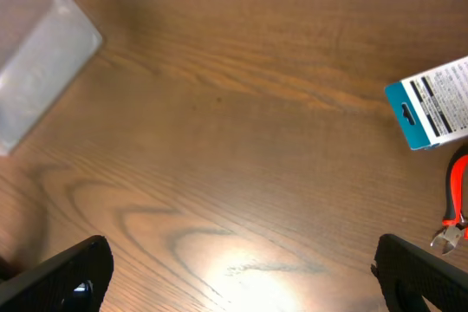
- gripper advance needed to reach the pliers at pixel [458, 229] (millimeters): 145
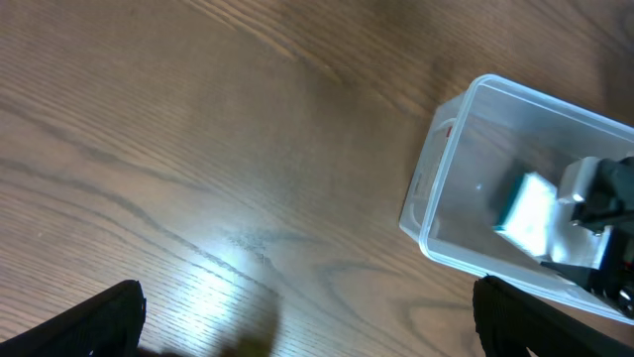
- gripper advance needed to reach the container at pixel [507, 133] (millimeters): 321
